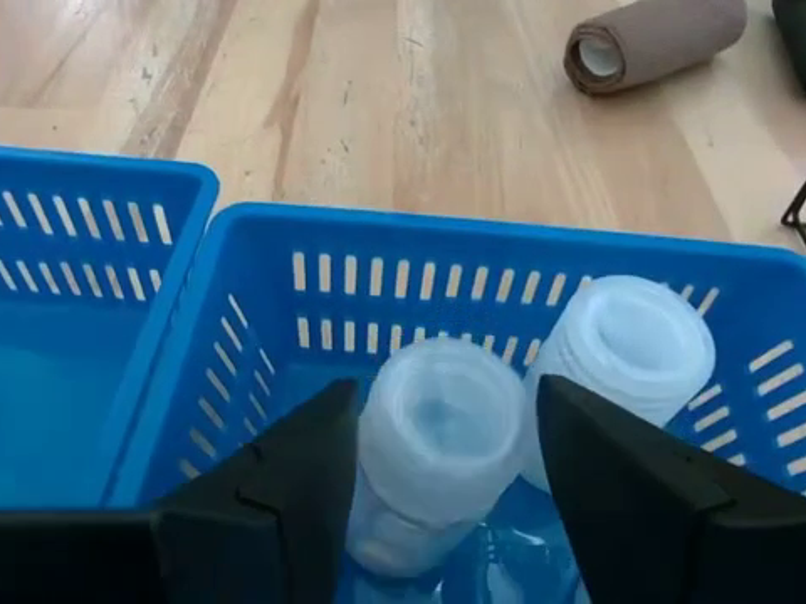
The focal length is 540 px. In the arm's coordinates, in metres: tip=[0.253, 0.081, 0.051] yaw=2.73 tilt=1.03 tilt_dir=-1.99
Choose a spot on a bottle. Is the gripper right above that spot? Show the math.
Bottle: at (439, 418)
Going straight down, the gripper lands at: (445, 401)
Gap right in the picture: about -0.001 m
Gap up in the picture: about -0.003 m
Picture right, in the arm's axes = (cos(yaw), sin(yaw)) = (cos(2.73), sin(2.73)) = (-0.916, 0.400)
Picture up, in the arm's axes = (-sin(yaw), cos(yaw)) = (-0.400, -0.916)
Move = gap right * picture right + gap up * picture up = -0.001 * (-0.916, 0.400) + (-0.003) * (-0.400, -0.916) = (0.002, 0.002) m
New position = tip + move = (0.253, 0.081) + (0.002, 0.002) = (0.255, 0.083) m
Length of the move = sqrt(0.002^2 + 0.002^2) = 0.003 m
Lined up (within 0.02 m)? 0.003 < 0.02, so yes
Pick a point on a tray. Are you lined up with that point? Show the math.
Tray: at (257, 252)
Going straight down, the gripper lands at: (445, 401)
Gap right in the picture: about -0.046 m
Gap up in the picture: about 0.044 m
Picture right, in the arm's axes = (cos(yaw), sin(yaw)) = (cos(2.73), sin(2.73)) = (-0.916, 0.400)
Picture up, in the arm's axes = (-sin(yaw), cos(yaw)) = (-0.400, -0.916)
Move = gap right * picture right + gap up * picture up = -0.046 * (-0.916, 0.400) + 0.044 * (-0.400, -0.916) = (0.025, -0.059) m
New position = tip + move = (0.253, 0.081) + (0.025, -0.059) = (0.278, 0.022) m
Length of the move = sqrt(0.025^2 + (-0.059)^2) = 0.064 m
Lined up (within 0.02 m)? 0.064 >= 0.02, so no
